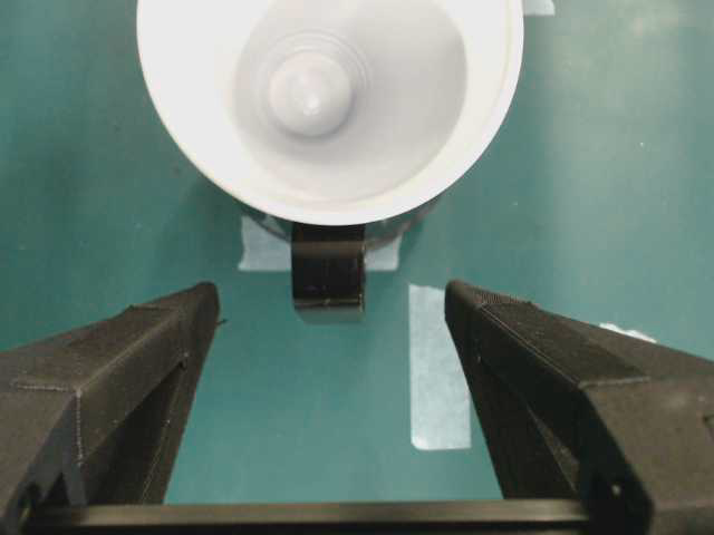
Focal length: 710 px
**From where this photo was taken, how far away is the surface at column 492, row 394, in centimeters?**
13.2 centimeters

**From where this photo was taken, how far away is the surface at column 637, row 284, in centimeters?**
21.9 centimeters

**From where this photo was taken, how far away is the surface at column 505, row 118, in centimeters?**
23.2 centimeters

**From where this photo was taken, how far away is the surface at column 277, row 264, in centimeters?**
22.6 centimeters

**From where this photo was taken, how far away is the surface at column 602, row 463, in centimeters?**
7.8 centimeters

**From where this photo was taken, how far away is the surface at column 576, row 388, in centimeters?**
8.5 centimeters

